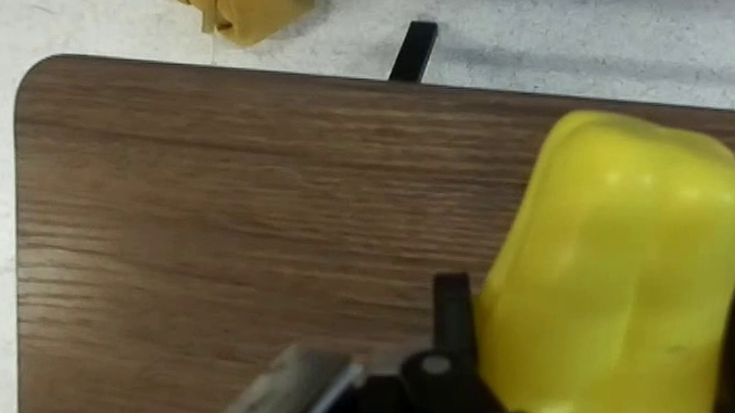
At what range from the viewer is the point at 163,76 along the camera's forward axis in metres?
0.214

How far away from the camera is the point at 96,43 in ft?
3.139

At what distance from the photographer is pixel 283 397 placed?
0.114 m

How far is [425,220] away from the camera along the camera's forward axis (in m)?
0.197

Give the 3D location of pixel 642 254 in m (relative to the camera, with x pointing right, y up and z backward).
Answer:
(0.045, -0.008, -0.125)

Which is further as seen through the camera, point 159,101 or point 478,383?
point 159,101

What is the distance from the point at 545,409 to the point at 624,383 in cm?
1.4

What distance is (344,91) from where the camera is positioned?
0.201 m

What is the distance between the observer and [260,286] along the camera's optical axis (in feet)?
0.696

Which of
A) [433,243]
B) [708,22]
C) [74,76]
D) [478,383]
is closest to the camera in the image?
[478,383]

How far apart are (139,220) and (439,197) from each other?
8.2cm

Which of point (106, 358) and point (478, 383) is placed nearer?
point (478, 383)

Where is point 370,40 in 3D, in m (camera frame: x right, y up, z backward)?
(0.005, 0.184, -0.895)

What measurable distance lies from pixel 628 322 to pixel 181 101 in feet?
0.433

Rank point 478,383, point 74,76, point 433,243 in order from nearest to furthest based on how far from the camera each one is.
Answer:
point 478,383
point 433,243
point 74,76

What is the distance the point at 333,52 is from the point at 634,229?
0.807 m

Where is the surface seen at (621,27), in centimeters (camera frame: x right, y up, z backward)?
(26.6, 18.8, -81.8)

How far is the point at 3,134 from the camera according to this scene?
1.001 meters

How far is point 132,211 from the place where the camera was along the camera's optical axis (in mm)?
221

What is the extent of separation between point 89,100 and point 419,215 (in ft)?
0.307

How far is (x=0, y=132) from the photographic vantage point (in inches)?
39.44

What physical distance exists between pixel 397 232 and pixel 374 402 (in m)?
0.081
